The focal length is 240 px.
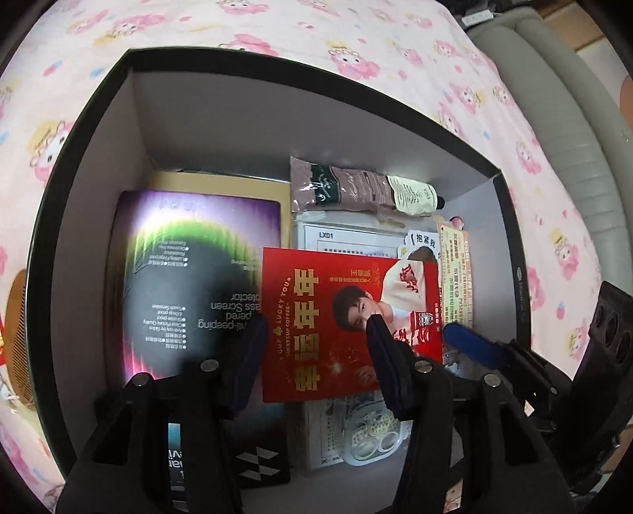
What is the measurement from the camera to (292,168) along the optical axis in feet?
0.541

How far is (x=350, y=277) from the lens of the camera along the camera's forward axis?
0.488 feet

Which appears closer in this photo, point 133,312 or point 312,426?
point 133,312

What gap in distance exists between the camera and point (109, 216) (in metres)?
0.092

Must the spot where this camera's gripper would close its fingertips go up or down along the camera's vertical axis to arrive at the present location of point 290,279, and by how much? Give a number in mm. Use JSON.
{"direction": "up", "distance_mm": 23}

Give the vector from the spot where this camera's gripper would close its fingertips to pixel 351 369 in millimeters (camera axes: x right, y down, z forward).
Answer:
(23, 32, 5)

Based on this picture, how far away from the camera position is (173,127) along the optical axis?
116 mm

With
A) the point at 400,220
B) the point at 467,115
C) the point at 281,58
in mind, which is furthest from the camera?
the point at 467,115

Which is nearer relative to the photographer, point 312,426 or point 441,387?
point 441,387

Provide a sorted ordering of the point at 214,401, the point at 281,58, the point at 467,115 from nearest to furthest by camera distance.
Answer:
the point at 214,401 < the point at 281,58 < the point at 467,115

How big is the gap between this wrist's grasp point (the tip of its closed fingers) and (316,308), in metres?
0.009

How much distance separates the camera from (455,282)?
19.1 cm

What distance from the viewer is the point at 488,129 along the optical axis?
34.5 cm

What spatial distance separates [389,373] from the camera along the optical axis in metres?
0.077

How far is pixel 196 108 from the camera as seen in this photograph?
108 mm

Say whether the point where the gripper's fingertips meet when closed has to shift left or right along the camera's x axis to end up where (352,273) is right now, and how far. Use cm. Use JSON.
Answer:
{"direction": "right", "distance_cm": 2.4}

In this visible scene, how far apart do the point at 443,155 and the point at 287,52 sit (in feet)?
0.715

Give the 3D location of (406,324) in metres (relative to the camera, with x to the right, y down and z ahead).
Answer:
(0.064, 0.046, 0.157)

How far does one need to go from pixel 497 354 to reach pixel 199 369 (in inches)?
7.13

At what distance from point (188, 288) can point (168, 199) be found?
0.171 ft

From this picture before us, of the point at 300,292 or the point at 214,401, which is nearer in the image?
the point at 214,401

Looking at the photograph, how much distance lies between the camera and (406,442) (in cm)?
13.4

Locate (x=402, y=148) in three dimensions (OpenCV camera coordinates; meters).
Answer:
(0.064, -0.080, 0.156)

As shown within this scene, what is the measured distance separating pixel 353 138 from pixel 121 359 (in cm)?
19.4

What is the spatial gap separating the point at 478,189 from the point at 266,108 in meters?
0.208

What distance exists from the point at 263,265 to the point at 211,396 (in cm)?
7.9

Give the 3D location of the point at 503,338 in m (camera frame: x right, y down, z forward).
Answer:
(0.171, 0.072, 0.162)
